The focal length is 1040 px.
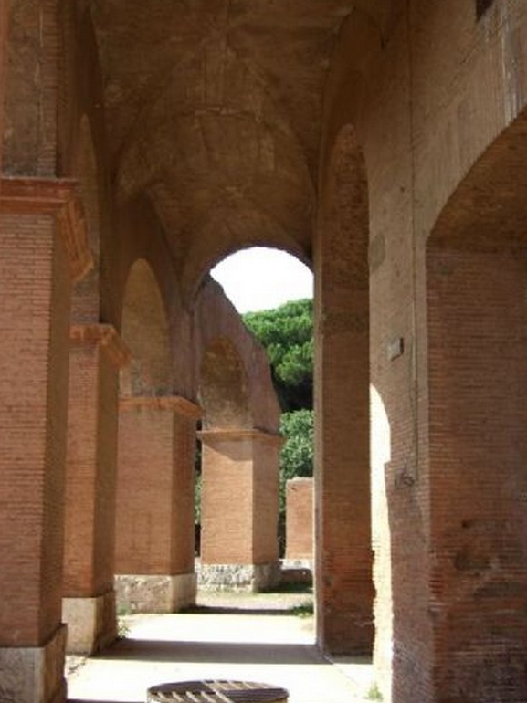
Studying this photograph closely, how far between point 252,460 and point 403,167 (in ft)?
54.0

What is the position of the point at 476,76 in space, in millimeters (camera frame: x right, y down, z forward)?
(1593, -2059, 7817)

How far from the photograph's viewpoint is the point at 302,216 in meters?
18.2

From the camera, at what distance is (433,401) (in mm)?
8548

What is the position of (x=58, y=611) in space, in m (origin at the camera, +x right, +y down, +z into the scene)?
(-1.85, 2.35, 9.32)

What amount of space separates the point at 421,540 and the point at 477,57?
12.7 ft

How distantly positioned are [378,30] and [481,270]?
356 cm

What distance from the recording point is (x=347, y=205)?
1397cm

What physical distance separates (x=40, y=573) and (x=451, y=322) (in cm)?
390

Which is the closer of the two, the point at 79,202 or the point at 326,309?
the point at 79,202

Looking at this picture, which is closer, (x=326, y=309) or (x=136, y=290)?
(x=326, y=309)

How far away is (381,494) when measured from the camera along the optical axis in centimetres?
1012

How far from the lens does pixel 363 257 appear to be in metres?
14.4

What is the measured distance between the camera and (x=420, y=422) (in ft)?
28.9

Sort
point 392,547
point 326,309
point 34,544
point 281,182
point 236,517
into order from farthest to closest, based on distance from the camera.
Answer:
point 236,517 → point 281,182 → point 326,309 → point 392,547 → point 34,544

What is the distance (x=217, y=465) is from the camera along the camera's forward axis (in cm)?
2591

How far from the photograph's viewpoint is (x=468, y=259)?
8.77 metres

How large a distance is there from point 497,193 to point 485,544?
9.26ft

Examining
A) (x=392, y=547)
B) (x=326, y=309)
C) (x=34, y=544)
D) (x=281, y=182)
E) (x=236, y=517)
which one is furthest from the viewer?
(x=236, y=517)

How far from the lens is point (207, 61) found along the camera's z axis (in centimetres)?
1401

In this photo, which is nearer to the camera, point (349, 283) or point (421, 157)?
point (421, 157)

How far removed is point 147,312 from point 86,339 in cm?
566

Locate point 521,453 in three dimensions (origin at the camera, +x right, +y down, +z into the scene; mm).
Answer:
(2141, 844, 8564)
